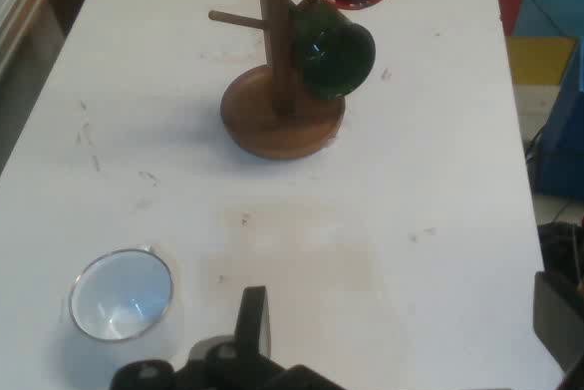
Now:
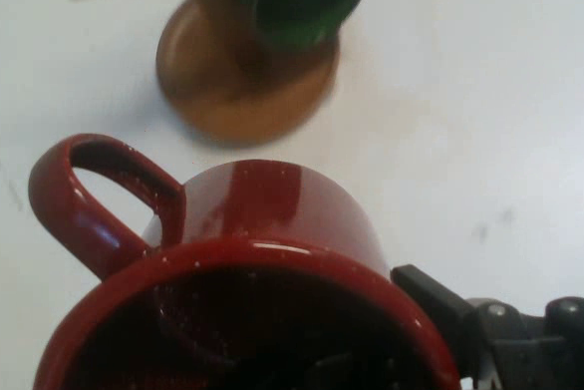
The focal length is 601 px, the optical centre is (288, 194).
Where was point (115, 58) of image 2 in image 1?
[191, 97]
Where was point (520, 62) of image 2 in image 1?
[456, 149]
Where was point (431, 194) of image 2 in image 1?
[388, 210]
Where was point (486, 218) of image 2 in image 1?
[422, 230]
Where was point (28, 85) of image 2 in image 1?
[126, 101]
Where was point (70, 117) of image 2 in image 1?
[150, 124]
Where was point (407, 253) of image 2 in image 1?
[366, 241]
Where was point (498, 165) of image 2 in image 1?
[434, 201]
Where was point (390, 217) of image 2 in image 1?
[358, 219]
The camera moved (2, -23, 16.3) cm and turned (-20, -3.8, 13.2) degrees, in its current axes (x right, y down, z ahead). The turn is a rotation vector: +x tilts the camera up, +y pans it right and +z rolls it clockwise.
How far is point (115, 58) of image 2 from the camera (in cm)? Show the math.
Match in image 1: (191, 97)
Lens distortion: small
Corrected for the turn = (191, 97) rotated by (20, 3.8, -13.2) degrees = (175, -112)
Parallax in y = -112 − 58 = -170 px
Pixels from centre = -112 − 194 = -306 px
Depth = (focal length × move down − pixels from centre × move ahead) / parallax = (601 × (-23) − (-306) × 16.3) / (-170) = (-13823 − (-4987.8)) / (-170) = -8835.2 / (-170) = 52.0 cm
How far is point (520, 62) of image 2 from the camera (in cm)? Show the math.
Match in image 1: (456, 149)
Lens distortion: small
Corrected for the turn = (456, 149) rotated by (20, 3.8, -13.2) degrees = (478, -128)
Parallax in y = -128 − 62 = -190 px
Pixels from centre = -128 − 194 = -322 px
Depth = (focal length × move down − pixels from centre × move ahead) / parallax = (601 × (-23) − (-322) × 16.3) / (-190) = (-13823 − (-5248.6)) / (-190) = -8574.4 / (-190) = 45.1 cm
